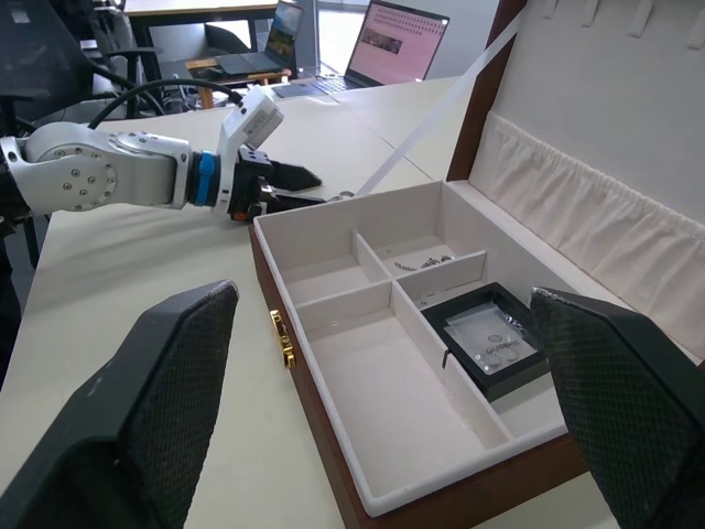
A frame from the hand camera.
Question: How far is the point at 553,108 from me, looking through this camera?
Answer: Estimated at 11.3 inches.

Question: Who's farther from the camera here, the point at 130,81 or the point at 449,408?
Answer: It's the point at 130,81.

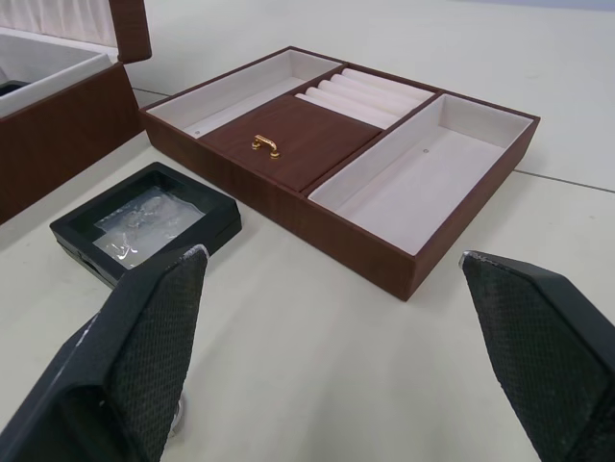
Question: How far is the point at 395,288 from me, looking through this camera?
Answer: Estimated at 6.5 inches.

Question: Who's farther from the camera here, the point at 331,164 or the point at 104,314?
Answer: It's the point at 331,164.

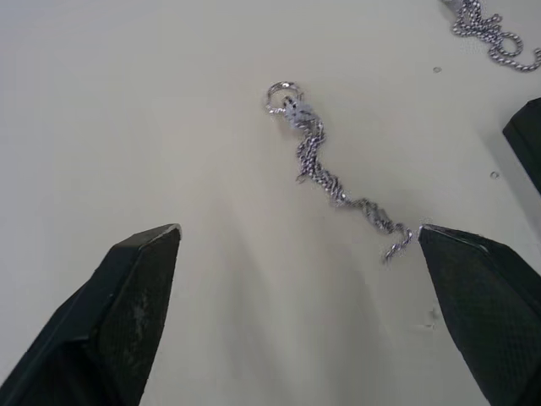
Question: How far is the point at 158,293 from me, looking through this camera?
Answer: Estimated at 3.2 inches.

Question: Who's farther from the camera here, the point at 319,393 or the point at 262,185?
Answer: It's the point at 262,185.

